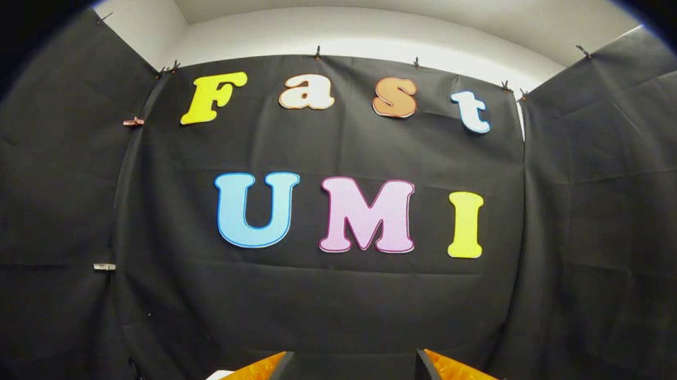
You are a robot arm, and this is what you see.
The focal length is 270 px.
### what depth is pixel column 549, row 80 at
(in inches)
36.8 in from the camera.

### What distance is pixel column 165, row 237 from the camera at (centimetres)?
90.6 cm.

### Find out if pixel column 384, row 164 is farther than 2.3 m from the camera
no

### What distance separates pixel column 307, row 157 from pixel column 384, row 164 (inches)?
About 11.7 in.

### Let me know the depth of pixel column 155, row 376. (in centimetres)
Approximately 73.2 cm.

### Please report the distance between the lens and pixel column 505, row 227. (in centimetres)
It's about 101.2 cm away.

